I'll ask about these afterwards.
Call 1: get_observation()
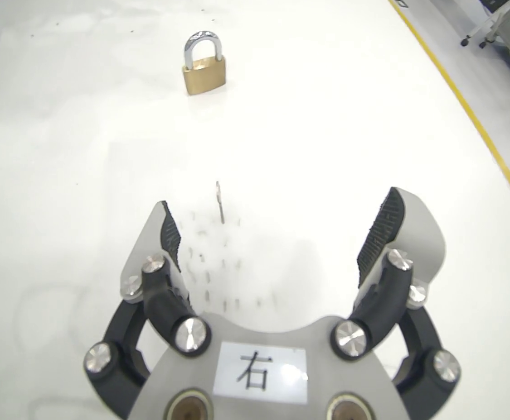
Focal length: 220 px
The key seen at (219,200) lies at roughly 8 inches from the camera.
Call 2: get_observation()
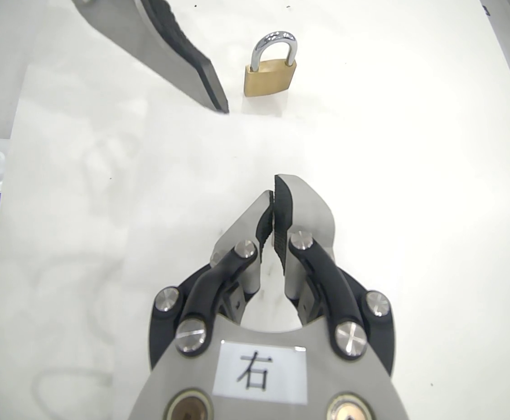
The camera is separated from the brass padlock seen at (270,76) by 7 inches.
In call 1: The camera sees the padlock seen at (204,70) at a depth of 8 inches.
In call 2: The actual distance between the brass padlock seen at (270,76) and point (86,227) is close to 8 inches.
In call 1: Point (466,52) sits 62 inches from the camera.
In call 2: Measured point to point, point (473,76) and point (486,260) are 9 inches apart.
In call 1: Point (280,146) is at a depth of 9 inches.
